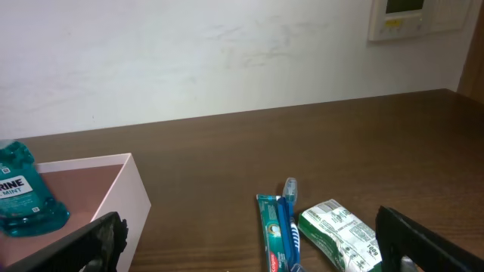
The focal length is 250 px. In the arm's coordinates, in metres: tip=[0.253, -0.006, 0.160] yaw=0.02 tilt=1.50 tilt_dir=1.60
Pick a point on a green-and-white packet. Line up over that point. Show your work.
Green-and-white packet: at (343, 237)
Going straight down, the gripper lands: below the image
Error right in the image ≈ 0.091 m
Error up in the image ≈ 0.101 m
Image right, in the arm's axes = (cos(yaw), sin(yaw)) = (cos(0.02), sin(0.02)) = (1.000, 0.020)
Image up, in the arm's axes = (-sin(yaw), cos(yaw)) = (-0.020, 1.000)
Move = error right × image right + error up × image up = 0.091 × (1.000, 0.020) + 0.101 × (-0.020, 1.000) = (0.089, 0.103) m
Target = tip + move = (0.253, -0.006) + (0.089, 0.103) = (0.342, 0.097) m
Length of the move = √(0.089² + 0.103²) = 0.136 m
Already lined up (within 0.02 m)? 0.136 ≥ 0.02, so no
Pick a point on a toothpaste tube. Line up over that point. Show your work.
Toothpaste tube: at (268, 200)
Going straight down, the gripper lands: below the image
Error right in the image ≈ 0.022 m
Error up in the image ≈ 0.184 m
Image right, in the arm's axes = (cos(yaw), sin(yaw)) = (cos(0.02), sin(0.02)) = (1.000, 0.020)
Image up, in the arm's axes = (-sin(yaw), cos(yaw)) = (-0.020, 1.000)
Move = error right × image right + error up × image up = 0.022 × (1.000, 0.020) + 0.184 × (-0.020, 1.000) = (0.018, 0.184) m
Target = tip + move = (0.253, -0.006) + (0.018, 0.184) = (0.271, 0.178) m
Length of the move = √(0.018² + 0.184²) = 0.185 m
Already lined up (within 0.02 m)? 0.185 ≥ 0.02, so no
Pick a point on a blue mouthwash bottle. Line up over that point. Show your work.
Blue mouthwash bottle: at (34, 215)
Going straight down, the gripper lands: below the image
Error right in the image ≈ -0.279 m
Error up in the image ≈ 0.156 m
Image right, in the arm's axes = (cos(yaw), sin(yaw)) = (cos(0.02), sin(0.02)) = (1.000, 0.020)
Image up, in the arm's axes = (-sin(yaw), cos(yaw)) = (-0.020, 1.000)
Move = error right × image right + error up × image up = -0.279 × (1.000, 0.020) + 0.156 × (-0.020, 1.000) = (-0.282, 0.150) m
Target = tip + move = (0.253, -0.006) + (-0.282, 0.150) = (-0.029, 0.144) m
Length of the move = √((-0.282)² + 0.150²) = 0.319 m
Already lined up (within 0.02 m)? 0.319 ≥ 0.02, so no
